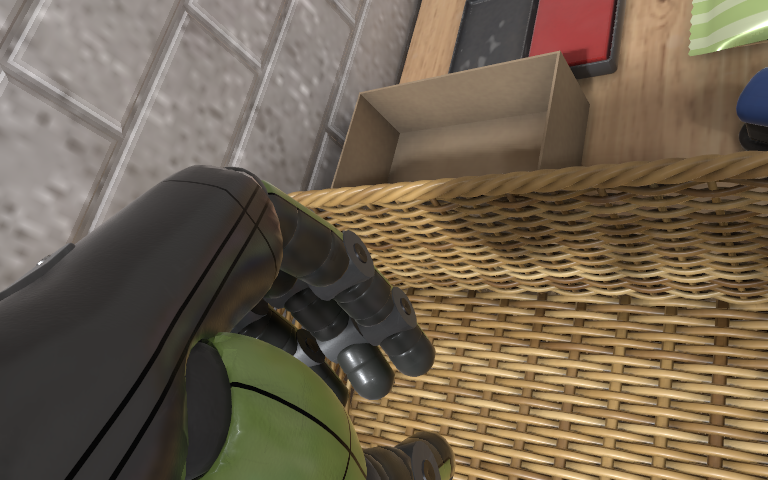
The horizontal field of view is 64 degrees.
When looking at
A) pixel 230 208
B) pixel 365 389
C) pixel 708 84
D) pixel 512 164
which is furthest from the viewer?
pixel 512 164

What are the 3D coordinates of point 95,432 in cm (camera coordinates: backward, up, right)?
(-7.4, -2.3, -3.5)

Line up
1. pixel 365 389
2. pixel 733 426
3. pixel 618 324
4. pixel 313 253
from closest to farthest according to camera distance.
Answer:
pixel 313 253
pixel 365 389
pixel 733 426
pixel 618 324

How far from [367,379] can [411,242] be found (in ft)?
0.65

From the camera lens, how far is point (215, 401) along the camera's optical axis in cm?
9.4

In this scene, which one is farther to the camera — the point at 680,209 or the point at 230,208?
the point at 680,209

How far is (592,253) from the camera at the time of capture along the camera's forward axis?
0.33 meters

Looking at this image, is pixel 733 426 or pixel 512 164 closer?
pixel 733 426

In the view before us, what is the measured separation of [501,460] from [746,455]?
0.426 feet

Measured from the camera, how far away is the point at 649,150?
0.41 metres

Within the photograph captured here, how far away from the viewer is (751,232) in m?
0.28

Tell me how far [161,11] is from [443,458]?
337 mm

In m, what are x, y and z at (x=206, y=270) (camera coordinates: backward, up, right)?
(-0.106, -0.005, -0.031)

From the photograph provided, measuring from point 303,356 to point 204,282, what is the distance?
0.328ft

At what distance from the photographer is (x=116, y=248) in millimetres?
101

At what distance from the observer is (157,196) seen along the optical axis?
120 mm

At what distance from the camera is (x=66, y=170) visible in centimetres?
33.9

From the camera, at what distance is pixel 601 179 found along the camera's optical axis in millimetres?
271

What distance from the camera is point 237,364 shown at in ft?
0.32

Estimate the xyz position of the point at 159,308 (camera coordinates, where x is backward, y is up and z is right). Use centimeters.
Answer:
(-9.3, -1.0, -3.4)

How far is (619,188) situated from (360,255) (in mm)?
155

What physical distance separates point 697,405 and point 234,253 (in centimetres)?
29.4

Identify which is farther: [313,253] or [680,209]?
[680,209]
